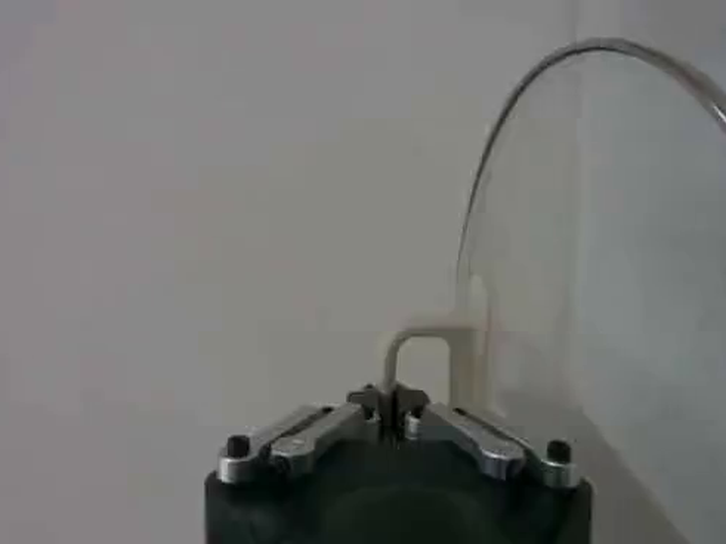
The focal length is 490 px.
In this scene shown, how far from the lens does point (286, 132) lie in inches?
21.92

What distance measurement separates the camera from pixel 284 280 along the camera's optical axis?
0.560m

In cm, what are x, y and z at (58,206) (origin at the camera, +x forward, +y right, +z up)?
(55.5, -35.0, 7.6)

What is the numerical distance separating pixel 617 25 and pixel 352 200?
31.1cm

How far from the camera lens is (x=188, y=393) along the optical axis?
1.868ft

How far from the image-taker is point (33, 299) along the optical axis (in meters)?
0.562

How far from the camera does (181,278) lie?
560 mm

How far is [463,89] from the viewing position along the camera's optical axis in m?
0.540

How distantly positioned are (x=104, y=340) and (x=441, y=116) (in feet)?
1.530

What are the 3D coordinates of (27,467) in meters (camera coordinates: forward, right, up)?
(0.580, -0.404, -0.236)

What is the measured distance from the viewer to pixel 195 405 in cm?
57.0

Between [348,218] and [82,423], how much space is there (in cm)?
39.9

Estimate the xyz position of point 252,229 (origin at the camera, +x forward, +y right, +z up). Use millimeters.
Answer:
(557, -127, 48)

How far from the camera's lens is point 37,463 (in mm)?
579

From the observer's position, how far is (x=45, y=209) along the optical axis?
556mm

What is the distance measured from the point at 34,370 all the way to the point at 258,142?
0.375m

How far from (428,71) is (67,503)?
663 millimetres

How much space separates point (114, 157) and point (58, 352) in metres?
0.237
